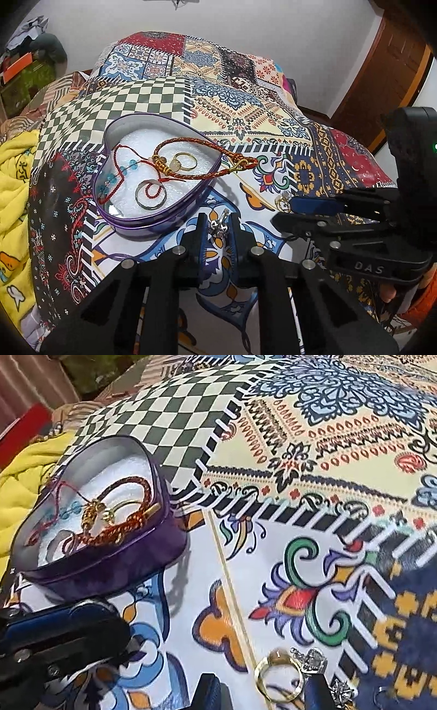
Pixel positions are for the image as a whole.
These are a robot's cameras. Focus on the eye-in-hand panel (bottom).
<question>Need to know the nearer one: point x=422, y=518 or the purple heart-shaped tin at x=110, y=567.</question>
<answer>point x=422, y=518</answer>
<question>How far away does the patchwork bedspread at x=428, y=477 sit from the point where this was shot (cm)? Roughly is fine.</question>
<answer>12 cm</answer>
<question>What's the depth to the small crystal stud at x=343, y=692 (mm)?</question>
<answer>103 mm</answer>
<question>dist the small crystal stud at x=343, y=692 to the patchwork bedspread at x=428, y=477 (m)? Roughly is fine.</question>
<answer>0.10 m</answer>
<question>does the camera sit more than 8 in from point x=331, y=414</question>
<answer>no</answer>
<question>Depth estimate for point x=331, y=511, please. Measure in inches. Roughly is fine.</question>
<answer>5 in</answer>
